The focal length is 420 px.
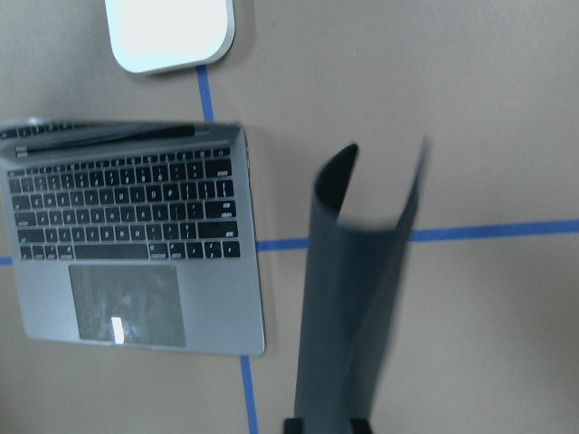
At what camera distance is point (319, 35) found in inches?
13.37

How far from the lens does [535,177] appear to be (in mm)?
307

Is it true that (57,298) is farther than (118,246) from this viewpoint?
Yes

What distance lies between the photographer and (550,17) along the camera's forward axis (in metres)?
0.29

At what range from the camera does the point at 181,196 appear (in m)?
0.40

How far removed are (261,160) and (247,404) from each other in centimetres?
24.2

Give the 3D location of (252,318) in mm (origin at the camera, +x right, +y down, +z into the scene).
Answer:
(-35, 97, 392)

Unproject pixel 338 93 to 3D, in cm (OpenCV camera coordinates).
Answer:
(4.0, -10.0, 34.2)

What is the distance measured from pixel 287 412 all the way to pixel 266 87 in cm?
30.5

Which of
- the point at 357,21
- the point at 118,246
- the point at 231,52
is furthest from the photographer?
the point at 118,246

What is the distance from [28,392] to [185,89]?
425mm

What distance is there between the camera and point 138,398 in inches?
18.03

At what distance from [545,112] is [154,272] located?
366 mm

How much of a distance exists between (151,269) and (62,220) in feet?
0.39

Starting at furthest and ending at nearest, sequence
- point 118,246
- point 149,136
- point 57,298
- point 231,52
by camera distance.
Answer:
point 57,298 → point 118,246 → point 149,136 → point 231,52

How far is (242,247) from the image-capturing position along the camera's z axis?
1.261ft

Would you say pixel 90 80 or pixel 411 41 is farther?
pixel 90 80

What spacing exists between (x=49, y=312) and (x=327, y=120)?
1.244 feet

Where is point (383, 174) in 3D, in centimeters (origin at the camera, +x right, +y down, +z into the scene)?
(7.6, -3.3, 34.1)

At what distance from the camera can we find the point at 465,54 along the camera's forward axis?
1.014 ft

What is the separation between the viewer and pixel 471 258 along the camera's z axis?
0.33 m

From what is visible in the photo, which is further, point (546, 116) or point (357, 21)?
point (357, 21)

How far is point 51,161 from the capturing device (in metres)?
0.44
